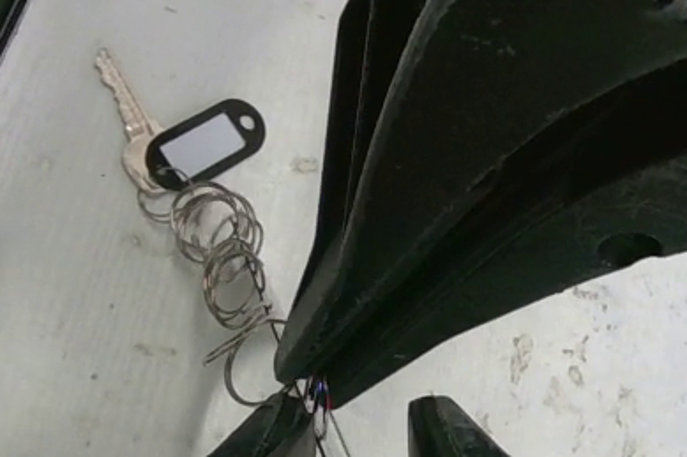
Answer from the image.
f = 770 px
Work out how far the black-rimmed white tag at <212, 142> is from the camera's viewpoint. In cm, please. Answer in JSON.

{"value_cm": 27.1}

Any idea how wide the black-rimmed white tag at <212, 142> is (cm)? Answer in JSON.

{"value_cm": 2.2}

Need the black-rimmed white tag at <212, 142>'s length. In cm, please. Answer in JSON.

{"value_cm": 4.6}

